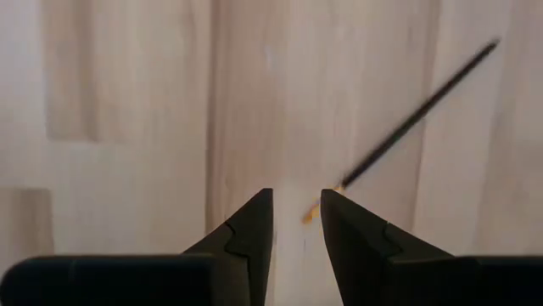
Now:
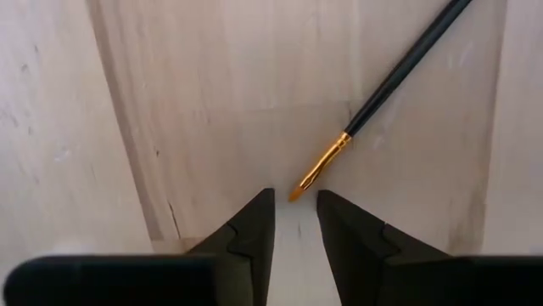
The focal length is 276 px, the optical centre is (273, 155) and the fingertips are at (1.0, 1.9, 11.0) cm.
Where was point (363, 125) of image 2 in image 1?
[352, 181]
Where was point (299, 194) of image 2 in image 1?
[311, 217]
